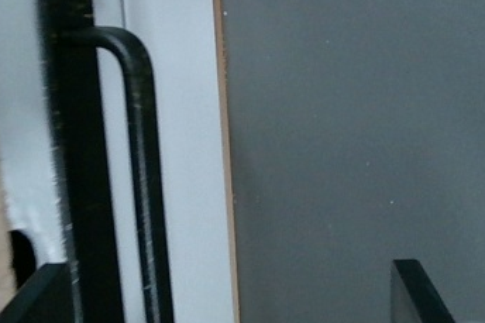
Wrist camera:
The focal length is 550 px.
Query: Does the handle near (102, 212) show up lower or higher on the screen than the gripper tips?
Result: higher
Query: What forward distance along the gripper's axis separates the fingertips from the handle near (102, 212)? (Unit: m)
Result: about 0.064m
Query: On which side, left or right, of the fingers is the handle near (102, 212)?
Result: left
